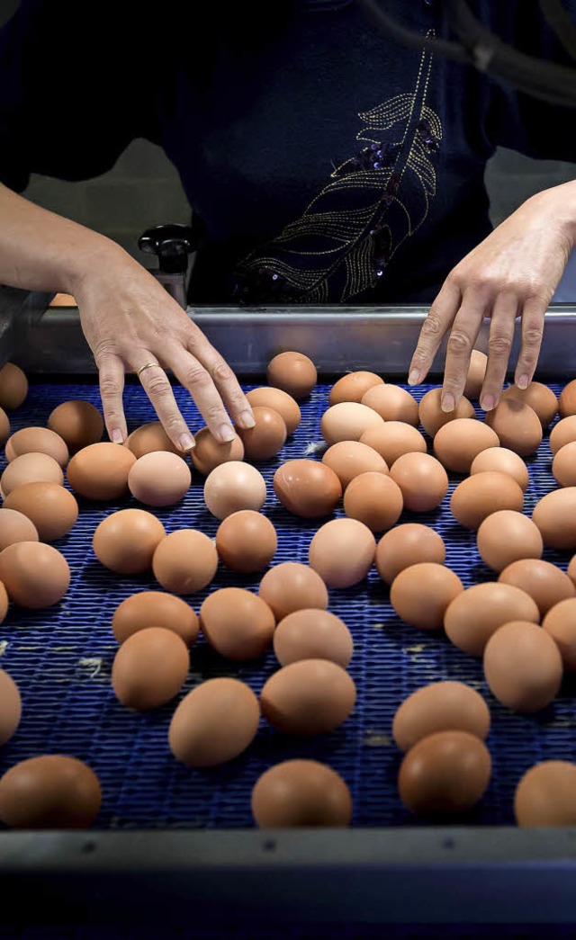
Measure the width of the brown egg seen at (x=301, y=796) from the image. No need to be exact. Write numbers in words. Four centimetres
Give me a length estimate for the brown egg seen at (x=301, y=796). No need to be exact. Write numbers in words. Five centimetres
